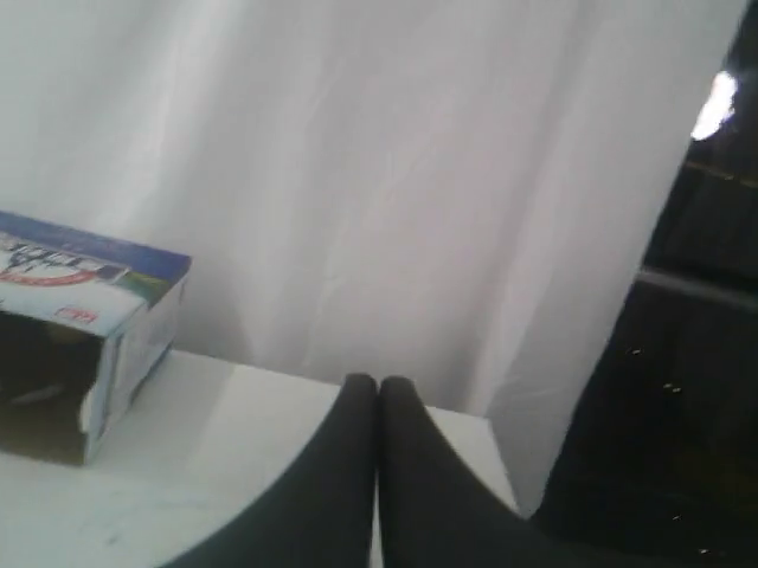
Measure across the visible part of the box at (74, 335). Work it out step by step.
True size ≈ 23.7 cm
Endpoints: (48, 459), (96, 235)
Size in pixels = √((96 − 48)² + (459 − 235)²) = 229 px
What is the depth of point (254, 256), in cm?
75.4
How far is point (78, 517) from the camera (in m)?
0.481
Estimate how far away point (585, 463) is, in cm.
186.8
